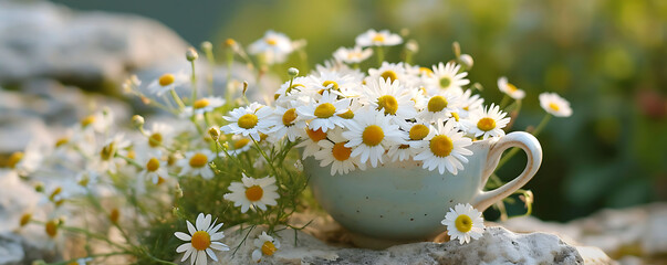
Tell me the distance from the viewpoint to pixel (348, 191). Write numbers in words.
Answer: fifty-three centimetres
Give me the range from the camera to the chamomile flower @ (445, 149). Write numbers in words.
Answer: fifty centimetres
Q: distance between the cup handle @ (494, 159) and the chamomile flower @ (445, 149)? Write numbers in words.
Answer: five centimetres
